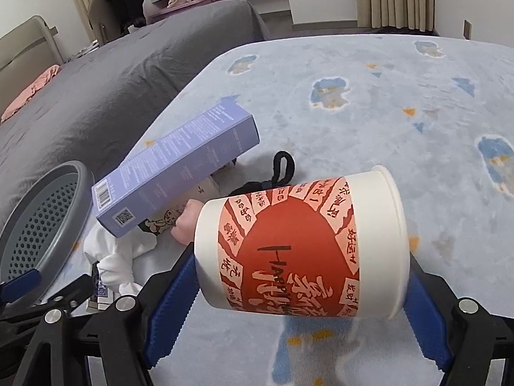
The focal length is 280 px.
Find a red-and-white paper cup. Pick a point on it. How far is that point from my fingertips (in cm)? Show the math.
Where the fingertips would meet: at (299, 258), depth: about 12.9 cm
Red-and-white paper cup: at (323, 247), depth: about 9.3 cm
Ahead = object depth - fingertip depth = 9.3 - 12.9 = -3.6 cm
Right of the fingertips: about 0.8 cm
Down from the fingertips: about -1.4 cm
Straight-line distance = sqrt(ahead^2 + right^2 + down^2) = sqrt((-3.6)^2 + 0.8^2 + (-1.4)^2) = 3.9 cm
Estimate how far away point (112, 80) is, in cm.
58.2
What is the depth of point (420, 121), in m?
0.283
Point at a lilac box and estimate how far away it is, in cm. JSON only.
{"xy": [190, 153], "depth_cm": 20.2}
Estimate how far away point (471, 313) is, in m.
0.066
